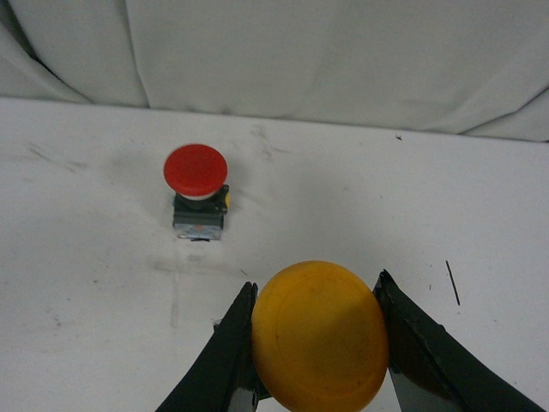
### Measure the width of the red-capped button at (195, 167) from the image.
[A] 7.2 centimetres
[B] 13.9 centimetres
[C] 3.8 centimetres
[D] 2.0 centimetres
C

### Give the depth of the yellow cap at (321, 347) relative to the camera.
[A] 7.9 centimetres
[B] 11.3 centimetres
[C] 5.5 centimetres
A

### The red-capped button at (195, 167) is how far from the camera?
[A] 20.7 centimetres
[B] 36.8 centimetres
A

